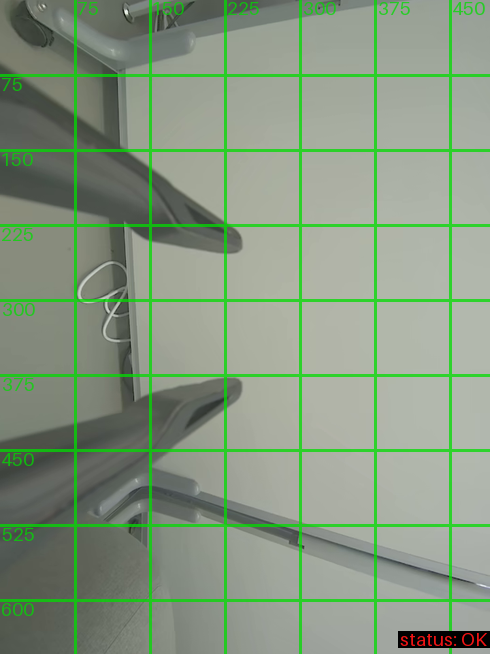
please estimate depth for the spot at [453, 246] 515 mm.
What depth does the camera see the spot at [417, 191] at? 520 mm.
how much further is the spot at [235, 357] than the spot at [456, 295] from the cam 179 mm.
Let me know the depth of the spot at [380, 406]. 606 mm.
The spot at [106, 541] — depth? 549 mm.
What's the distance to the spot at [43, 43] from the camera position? 568 mm.
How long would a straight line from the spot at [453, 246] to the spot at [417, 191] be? 106 mm.
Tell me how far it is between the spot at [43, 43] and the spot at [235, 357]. 672 mm.
